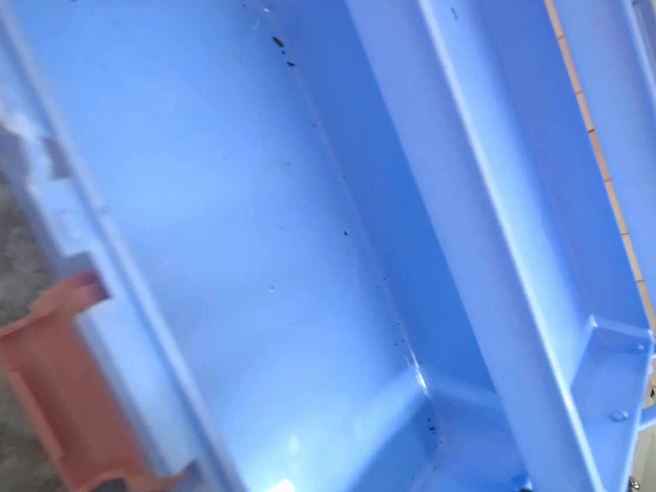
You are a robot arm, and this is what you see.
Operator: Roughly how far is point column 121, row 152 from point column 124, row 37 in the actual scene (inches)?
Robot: 1.6
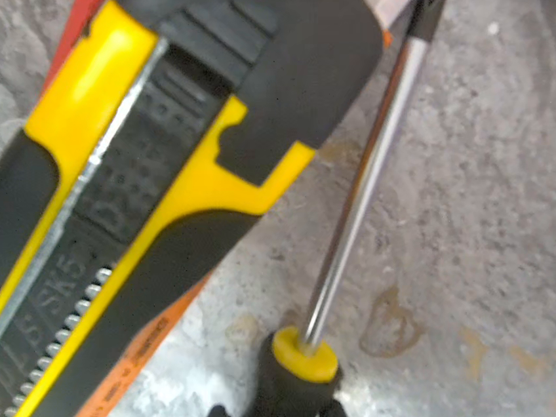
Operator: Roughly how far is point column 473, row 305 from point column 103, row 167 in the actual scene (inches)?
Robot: 3.2
